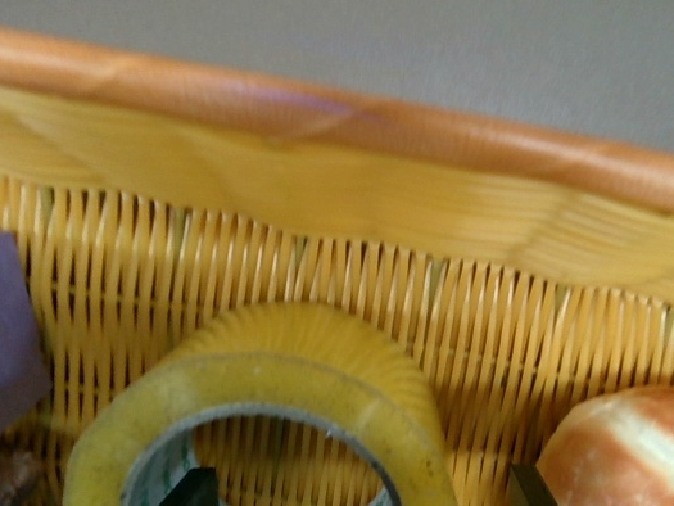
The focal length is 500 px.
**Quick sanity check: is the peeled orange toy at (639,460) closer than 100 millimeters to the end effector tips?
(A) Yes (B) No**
A

